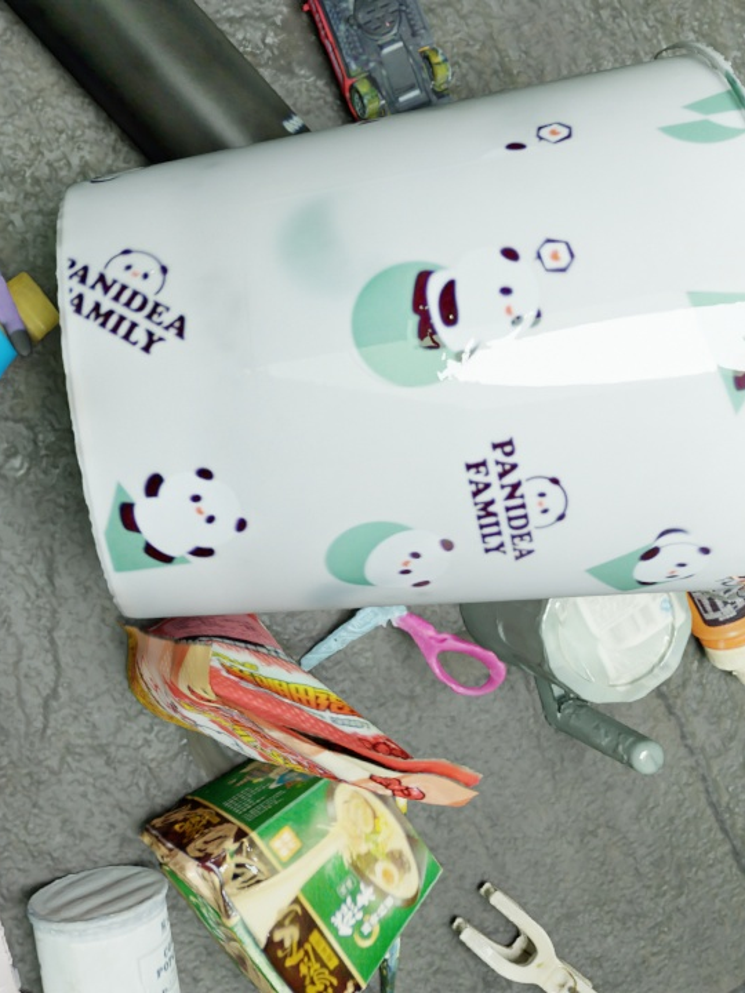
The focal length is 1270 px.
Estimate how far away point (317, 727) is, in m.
0.531
